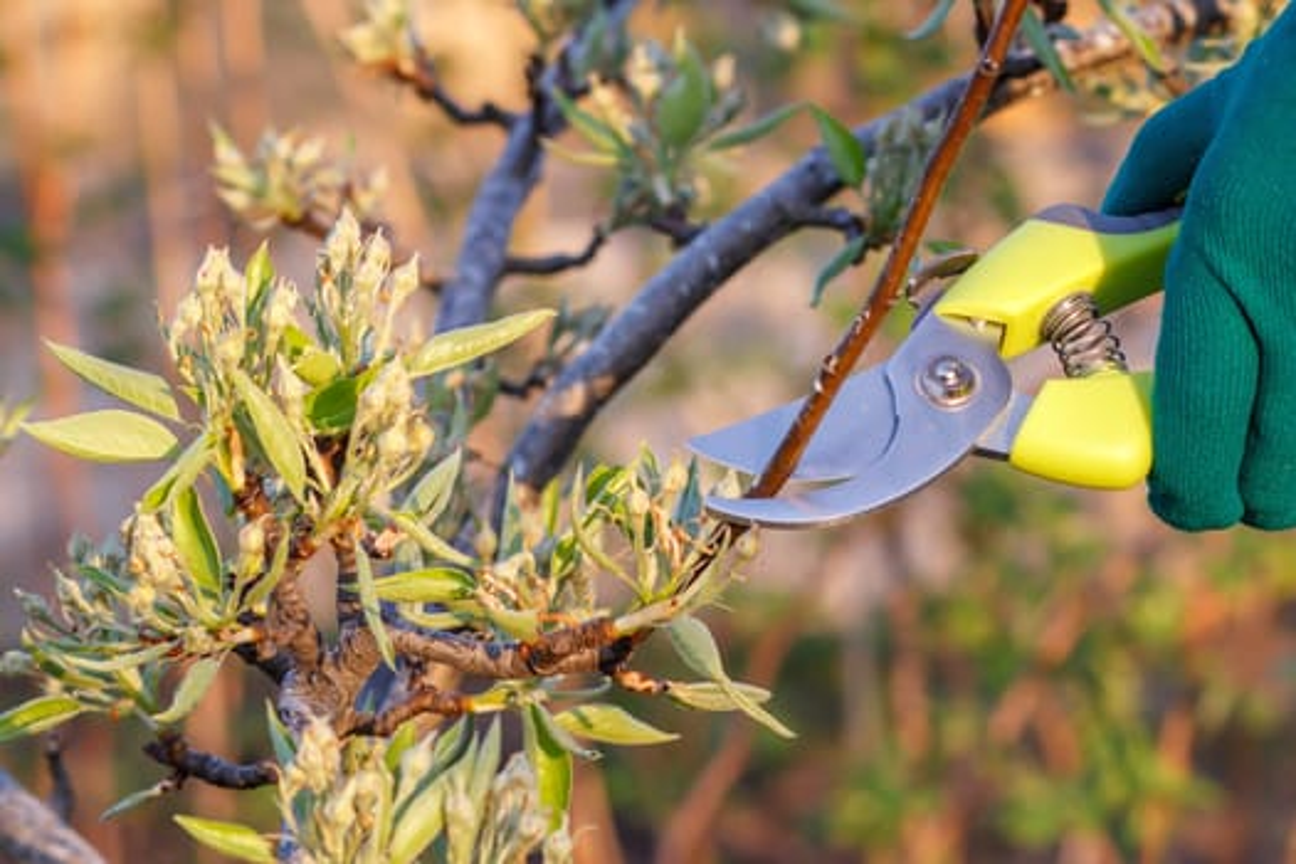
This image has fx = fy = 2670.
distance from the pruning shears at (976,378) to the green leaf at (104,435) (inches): 7.9
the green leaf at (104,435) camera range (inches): 22.0
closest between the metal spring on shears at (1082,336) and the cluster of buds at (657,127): metal spring on shears
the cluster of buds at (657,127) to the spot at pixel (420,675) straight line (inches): 8.9
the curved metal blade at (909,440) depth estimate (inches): 24.3
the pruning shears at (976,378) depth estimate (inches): 24.6
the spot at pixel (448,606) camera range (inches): 23.1
